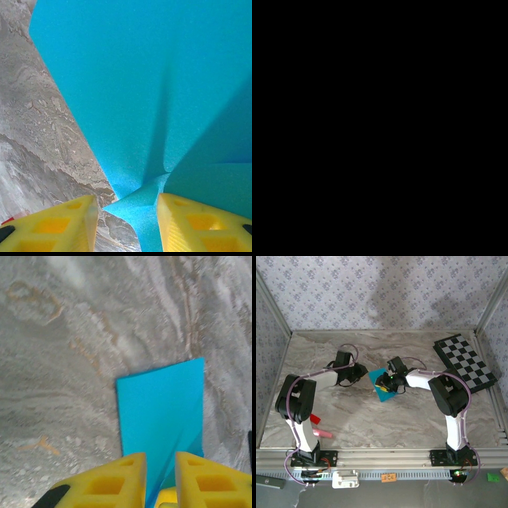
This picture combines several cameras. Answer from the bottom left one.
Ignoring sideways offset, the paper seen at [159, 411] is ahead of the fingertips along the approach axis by 2.8 inches.
